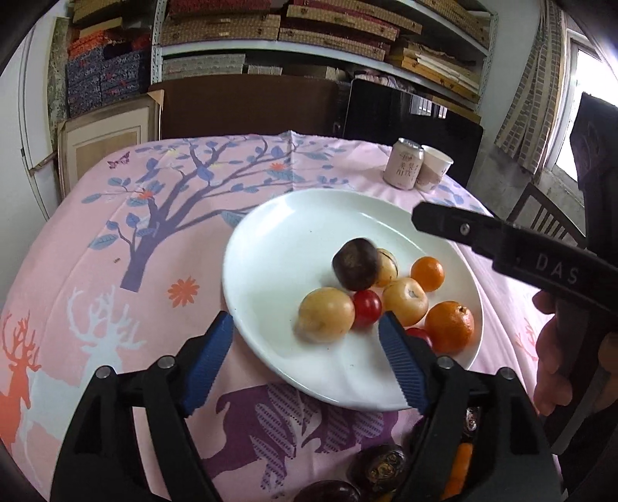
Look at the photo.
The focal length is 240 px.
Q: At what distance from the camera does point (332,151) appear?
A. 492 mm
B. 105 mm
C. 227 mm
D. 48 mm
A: A.
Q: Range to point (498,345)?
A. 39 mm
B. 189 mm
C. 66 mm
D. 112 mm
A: B.
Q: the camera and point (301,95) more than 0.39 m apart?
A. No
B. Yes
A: B.
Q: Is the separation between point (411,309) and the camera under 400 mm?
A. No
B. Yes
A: B.
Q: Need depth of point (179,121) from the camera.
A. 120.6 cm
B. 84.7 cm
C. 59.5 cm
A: B.
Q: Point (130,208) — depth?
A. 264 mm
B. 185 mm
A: A.
